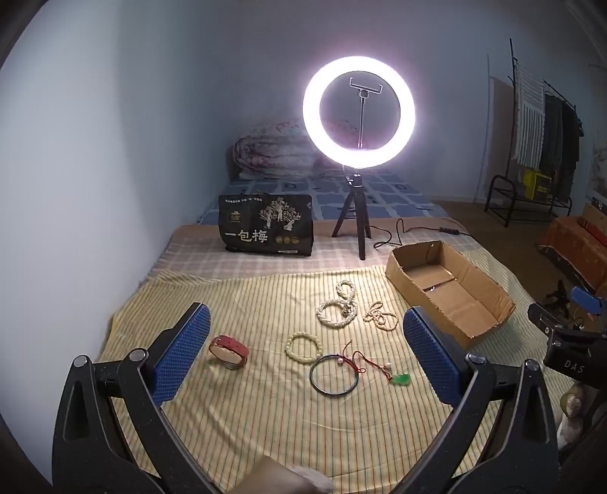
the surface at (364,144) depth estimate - 48.6cm
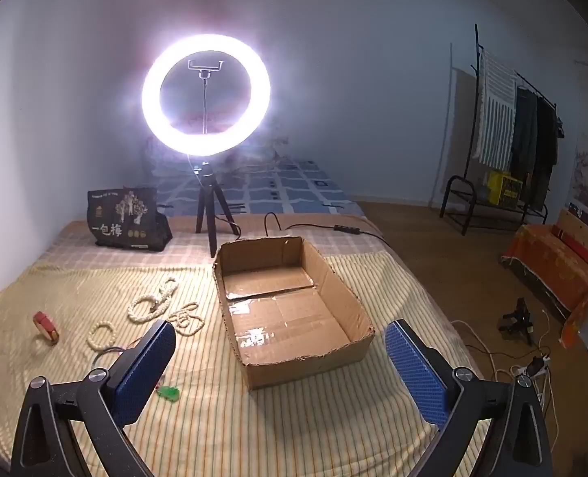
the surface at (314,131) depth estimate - 167.5cm
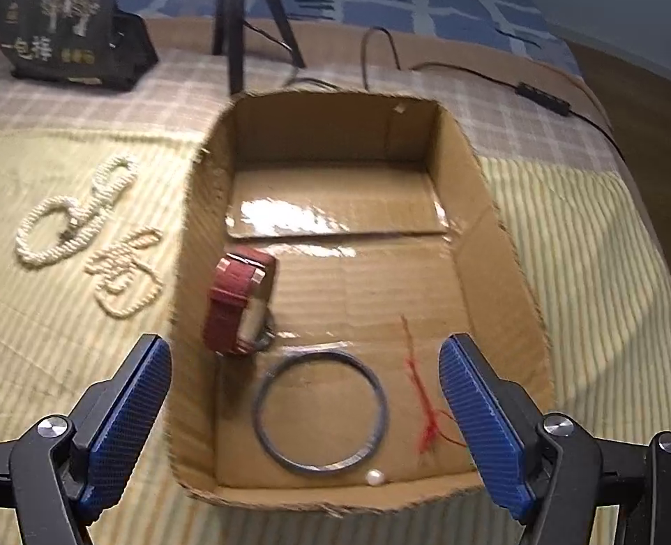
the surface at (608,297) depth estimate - 28.2cm
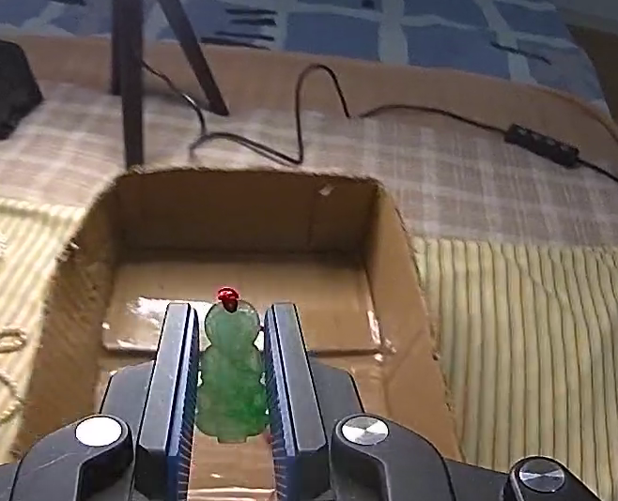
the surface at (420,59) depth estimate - 60.9cm
